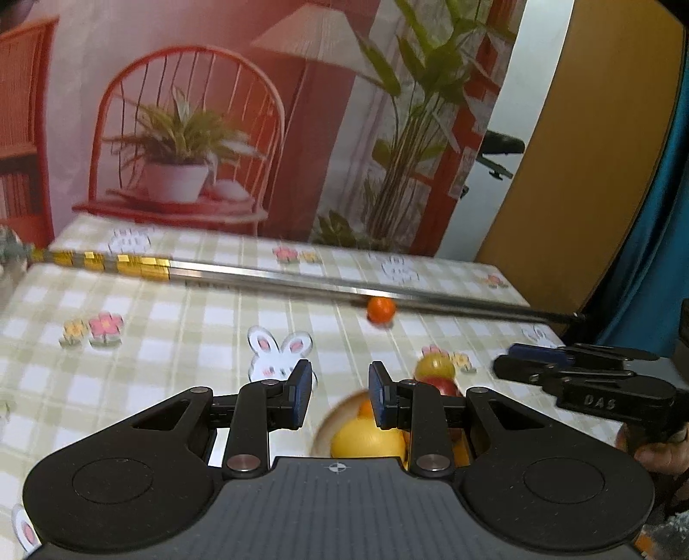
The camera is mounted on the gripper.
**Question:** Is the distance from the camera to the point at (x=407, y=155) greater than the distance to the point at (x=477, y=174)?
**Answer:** no

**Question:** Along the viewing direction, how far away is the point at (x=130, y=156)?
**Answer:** 48.1 cm

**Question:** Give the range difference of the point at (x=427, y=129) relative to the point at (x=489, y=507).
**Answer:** 59.0 cm

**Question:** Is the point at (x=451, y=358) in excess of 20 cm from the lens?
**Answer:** yes

